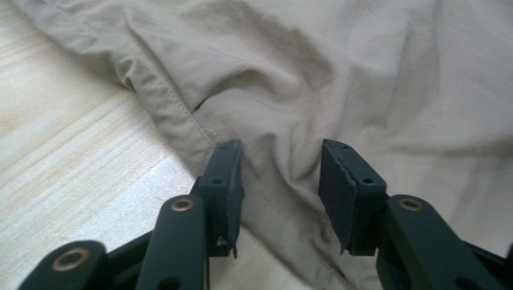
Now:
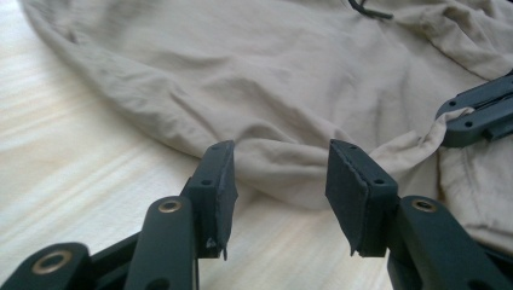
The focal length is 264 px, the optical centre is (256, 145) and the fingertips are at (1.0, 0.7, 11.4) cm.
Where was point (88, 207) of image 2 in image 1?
[56, 174]
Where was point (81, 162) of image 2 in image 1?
[44, 120]
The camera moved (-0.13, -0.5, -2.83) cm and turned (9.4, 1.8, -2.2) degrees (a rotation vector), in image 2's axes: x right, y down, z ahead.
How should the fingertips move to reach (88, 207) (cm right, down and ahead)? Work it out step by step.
In image 1: (56, 174)
Lens distortion: small
Without the rotation = (56, 174) rotated by (-9.4, -1.8, 2.2) degrees = (34, 212)
Shift in x = 34 - 88 = -54 px
Pixels from centre = 34 - 256 = -222 px
Depth = (focal length * move right - pixels from centre * move ahead) / shift = (264 * (-0.13) - (-222) * (-2.83)) / (-54) = (-34.32 - 628.26) / (-54) = -662.58 / (-54) = 12.3 cm
Right of the camera = (x - centre x) * depth / focal length = (88 - 256) * 12.3 / 264 = -7.8 cm
Down from the camera = (y - centre y) * depth / focal length = (207 - 145) * 12.3 / 264 = 2.9 cm
From the fingertips = (right, down, depth) - fingertips = (-7.8, 2.9, 12.3) - (1.0, 0.7, 11.4) = (-8.8, 2.2, 0.9) cm
Is that point where the fingertips would close? no
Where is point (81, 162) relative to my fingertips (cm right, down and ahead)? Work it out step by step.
In image 1: (44, 120)
Lens distortion: small
Without the rotation = (44, 120) rotated by (-9.4, -1.8, 2.2) degrees = (31, 155)
Shift in x = 31 - 81 = -50 px
Pixels from centre = 31 - 256 = -225 px
Depth = (focal length * move right - pixels from centre * move ahead) / shift = (264 * (-0.13) - (-225) * (-2.83)) / (-50) = (-34.32 - 636.75) / (-50) = -671.07 / (-50) = 13.4 cm
Right of the camera = (x - centre x) * depth / focal length = (81 - 256) * 13.4 / 264 = -8.9 cm
Down from the camera = (y - centre y) * depth / focal length = (162 - 145) * 13.4 / 264 = 0.9 cm
From the fingertips = (right, down, depth) - fingertips = (-8.9, 0.9, 13.4) - (1.0, 0.7, 11.4) = (-9.9, 0.2, 2.0) cm
Is that point where the fingertips would close? no
